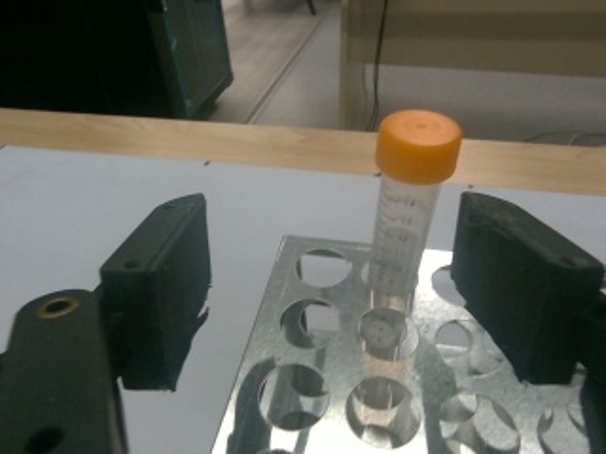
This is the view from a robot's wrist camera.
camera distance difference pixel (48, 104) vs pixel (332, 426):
114 cm
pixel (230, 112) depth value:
189 cm
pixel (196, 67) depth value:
160 cm
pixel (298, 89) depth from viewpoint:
206 cm
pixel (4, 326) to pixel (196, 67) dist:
156 cm
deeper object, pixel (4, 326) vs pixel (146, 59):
Pixel (146, 59)
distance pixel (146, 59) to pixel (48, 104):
33 cm
